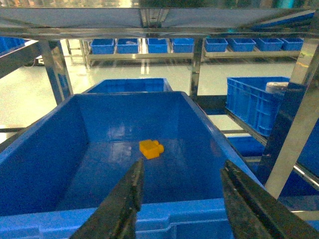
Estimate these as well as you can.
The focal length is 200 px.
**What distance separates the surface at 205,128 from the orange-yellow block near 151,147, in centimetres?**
24.2 centimetres

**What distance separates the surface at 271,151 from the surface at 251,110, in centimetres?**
51.0 centimetres

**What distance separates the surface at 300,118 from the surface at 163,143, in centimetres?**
42.1 centimetres

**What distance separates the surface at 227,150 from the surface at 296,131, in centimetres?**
10.7 centimetres

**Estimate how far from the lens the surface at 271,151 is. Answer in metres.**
0.345 metres

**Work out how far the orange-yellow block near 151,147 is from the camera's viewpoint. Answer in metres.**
0.587 metres

